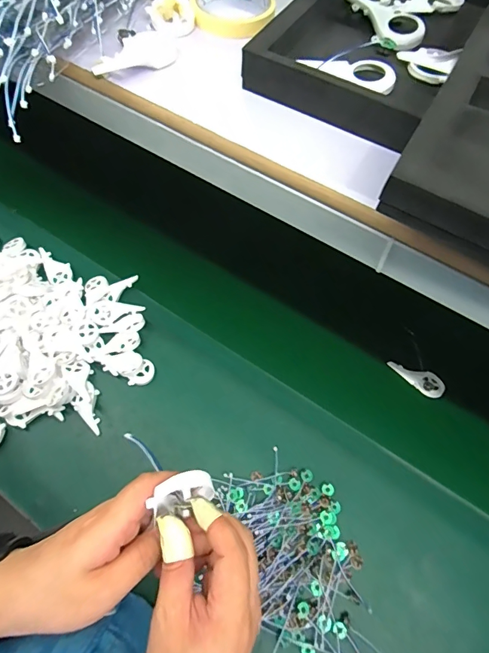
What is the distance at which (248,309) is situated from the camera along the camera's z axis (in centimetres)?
94.9

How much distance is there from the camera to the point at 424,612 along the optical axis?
0.597 meters

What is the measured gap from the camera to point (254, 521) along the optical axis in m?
0.597

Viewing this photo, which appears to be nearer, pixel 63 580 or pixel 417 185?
pixel 417 185

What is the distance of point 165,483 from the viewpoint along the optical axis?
11.86 inches

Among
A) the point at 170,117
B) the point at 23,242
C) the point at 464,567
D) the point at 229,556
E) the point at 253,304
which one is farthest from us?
the point at 253,304

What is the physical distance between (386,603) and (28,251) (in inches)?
33.18

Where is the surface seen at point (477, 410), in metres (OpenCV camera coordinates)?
(0.447, 0.159, 0.799)

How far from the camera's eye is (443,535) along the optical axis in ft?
2.065

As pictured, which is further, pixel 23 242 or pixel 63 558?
pixel 23 242

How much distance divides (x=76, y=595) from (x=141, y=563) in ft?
0.144

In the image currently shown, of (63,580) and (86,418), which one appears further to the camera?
(86,418)

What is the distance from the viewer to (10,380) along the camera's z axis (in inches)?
25.62

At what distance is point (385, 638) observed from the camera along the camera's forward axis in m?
0.578

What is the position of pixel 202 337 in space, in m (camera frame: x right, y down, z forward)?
(-0.078, 0.019, 0.732)

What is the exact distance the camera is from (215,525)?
28.4 centimetres

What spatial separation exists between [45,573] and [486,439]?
0.794 metres

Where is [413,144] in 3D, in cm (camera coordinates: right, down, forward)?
(10.1, -10.9, 23.5)

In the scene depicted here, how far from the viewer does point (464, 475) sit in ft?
2.704

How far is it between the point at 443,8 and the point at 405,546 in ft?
2.266

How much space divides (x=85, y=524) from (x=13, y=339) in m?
0.481

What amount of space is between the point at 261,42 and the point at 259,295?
2.066 ft

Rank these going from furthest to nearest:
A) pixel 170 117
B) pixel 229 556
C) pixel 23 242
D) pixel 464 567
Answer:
pixel 23 242, pixel 464 567, pixel 170 117, pixel 229 556
